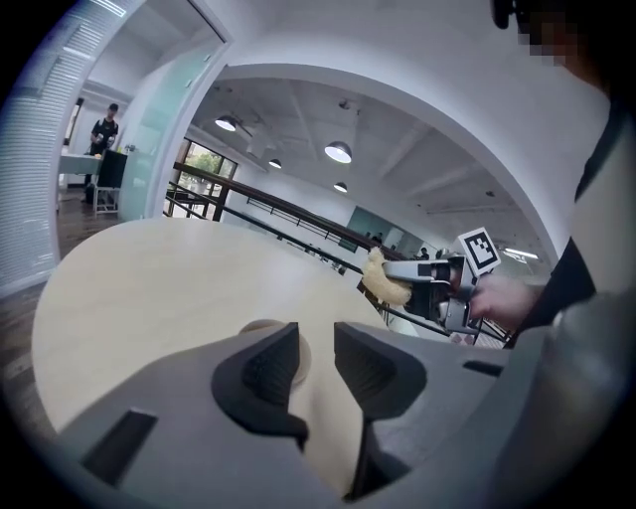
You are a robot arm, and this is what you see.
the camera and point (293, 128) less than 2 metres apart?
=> No
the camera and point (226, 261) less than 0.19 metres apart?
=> No
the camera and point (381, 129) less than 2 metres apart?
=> No
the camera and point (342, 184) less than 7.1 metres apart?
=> Yes
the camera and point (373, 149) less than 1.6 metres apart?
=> No
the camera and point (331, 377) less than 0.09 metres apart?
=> No
